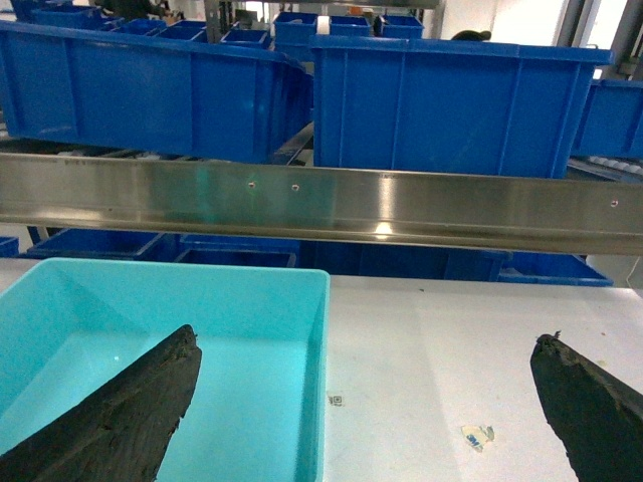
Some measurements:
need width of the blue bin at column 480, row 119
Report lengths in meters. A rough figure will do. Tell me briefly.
Maybe 0.15 m.

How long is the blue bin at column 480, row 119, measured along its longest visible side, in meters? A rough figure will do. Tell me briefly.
About 0.32 m, I think.

